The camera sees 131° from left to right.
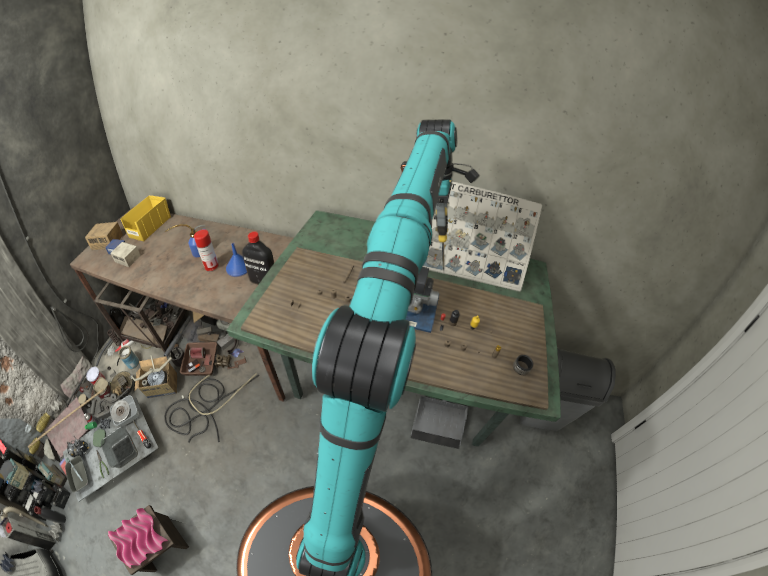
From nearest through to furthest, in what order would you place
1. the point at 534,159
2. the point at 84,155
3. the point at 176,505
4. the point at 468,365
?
1. the point at 468,365
2. the point at 534,159
3. the point at 176,505
4. the point at 84,155

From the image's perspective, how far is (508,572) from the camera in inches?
39.64

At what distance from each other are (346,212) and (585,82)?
0.990 meters

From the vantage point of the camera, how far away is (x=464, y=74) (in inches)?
33.08

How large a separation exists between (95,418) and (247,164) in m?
1.598

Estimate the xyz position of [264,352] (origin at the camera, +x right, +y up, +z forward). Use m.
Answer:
(-0.469, -0.253, 1.243)

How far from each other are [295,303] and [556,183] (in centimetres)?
92.8

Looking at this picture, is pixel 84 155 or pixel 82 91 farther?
pixel 84 155

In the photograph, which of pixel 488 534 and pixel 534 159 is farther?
pixel 488 534

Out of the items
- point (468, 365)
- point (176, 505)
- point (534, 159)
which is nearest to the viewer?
point (468, 365)

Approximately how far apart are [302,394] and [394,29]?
158.8 centimetres

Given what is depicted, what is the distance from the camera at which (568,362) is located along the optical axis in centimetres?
124.7

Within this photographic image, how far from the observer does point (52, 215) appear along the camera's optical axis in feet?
3.609

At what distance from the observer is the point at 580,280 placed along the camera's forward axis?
121.4 cm

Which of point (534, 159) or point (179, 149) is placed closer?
point (534, 159)

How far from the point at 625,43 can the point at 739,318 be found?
1.176 meters

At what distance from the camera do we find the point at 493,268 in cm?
107.1

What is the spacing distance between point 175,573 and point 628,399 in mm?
2526

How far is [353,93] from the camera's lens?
3.175 feet

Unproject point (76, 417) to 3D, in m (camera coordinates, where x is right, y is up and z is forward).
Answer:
(-1.710, -0.720, 1.206)

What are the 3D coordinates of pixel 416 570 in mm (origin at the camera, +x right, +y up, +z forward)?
(95, -829, 736)

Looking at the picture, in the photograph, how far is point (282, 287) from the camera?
0.997 meters

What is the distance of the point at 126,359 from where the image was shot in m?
1.486
